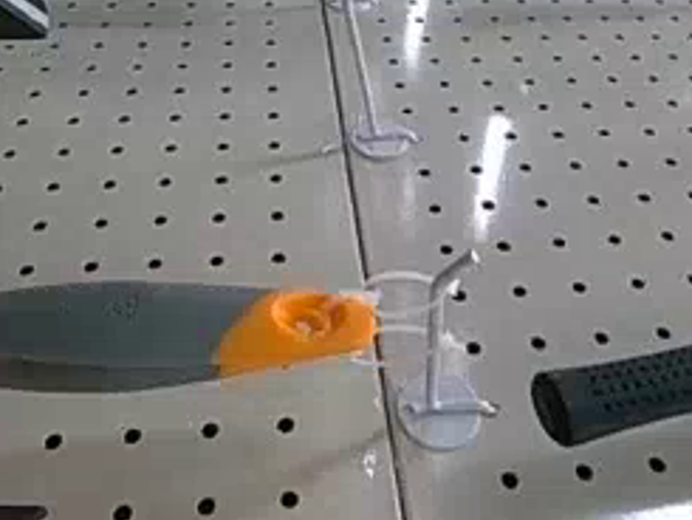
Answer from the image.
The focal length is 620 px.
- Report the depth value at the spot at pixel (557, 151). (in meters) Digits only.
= 0.356
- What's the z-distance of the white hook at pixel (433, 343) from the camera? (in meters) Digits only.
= 0.199
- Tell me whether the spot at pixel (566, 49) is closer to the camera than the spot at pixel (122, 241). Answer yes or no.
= no
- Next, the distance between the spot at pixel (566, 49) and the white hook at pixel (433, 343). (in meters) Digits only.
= 0.318
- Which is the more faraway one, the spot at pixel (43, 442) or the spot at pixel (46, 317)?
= spot at pixel (43, 442)
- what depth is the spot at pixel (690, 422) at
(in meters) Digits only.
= 0.243
